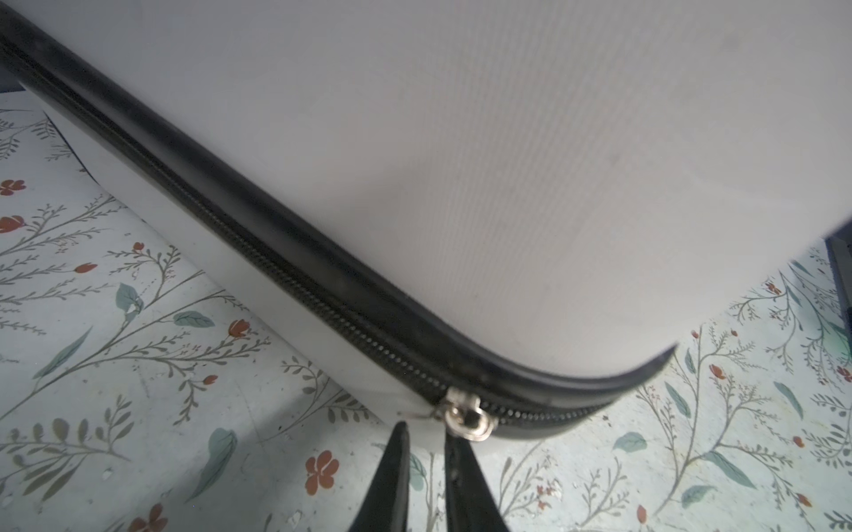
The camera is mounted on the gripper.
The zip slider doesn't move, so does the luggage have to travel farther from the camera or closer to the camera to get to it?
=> farther
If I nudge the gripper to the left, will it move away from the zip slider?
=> yes
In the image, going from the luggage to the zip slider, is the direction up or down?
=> down
